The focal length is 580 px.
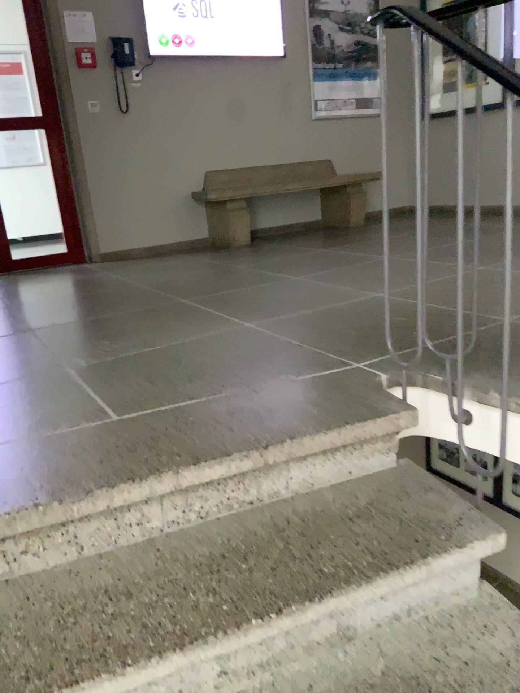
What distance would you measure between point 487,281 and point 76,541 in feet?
3.59

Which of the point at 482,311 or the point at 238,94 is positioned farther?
the point at 238,94

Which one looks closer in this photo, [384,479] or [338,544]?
[338,544]

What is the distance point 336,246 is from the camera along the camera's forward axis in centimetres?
418

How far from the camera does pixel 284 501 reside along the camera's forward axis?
4.52ft

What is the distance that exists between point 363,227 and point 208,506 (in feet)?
13.1

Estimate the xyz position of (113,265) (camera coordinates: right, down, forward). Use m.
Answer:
(-1.12, -0.57, 4.47)

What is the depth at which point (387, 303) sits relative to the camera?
238cm

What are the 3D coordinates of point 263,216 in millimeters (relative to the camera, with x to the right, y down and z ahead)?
(34, -1050, 4961)

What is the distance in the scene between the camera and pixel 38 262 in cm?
444

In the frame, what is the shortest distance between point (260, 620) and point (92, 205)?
4.00 metres

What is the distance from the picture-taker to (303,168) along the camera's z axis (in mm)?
4980

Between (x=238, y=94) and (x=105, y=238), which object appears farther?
(x=238, y=94)

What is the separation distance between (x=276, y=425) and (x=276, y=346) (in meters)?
0.64

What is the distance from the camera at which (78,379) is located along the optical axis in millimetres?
1879

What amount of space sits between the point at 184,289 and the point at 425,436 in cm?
181

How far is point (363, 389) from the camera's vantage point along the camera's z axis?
159 centimetres

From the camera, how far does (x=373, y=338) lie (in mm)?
2053

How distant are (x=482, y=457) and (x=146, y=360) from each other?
114 cm

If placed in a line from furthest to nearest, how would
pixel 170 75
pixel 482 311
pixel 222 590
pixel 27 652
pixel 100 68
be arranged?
pixel 170 75 > pixel 100 68 > pixel 482 311 > pixel 222 590 > pixel 27 652

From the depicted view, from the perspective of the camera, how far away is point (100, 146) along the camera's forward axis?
14.6 ft

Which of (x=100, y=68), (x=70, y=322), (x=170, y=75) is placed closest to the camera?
(x=70, y=322)

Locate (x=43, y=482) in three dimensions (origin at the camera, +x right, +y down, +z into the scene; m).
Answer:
(-0.46, 0.31, 1.25)
